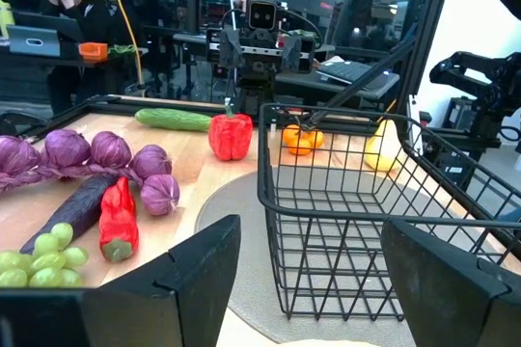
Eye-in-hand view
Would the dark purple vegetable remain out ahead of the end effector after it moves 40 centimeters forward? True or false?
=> false
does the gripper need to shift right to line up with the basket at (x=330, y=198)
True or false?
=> true
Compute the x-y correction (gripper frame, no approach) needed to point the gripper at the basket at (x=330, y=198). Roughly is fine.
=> 7 centimeters right / 17 centimeters down
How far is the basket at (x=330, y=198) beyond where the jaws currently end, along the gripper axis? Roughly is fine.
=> 40 centimeters
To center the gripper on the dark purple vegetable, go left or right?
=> left
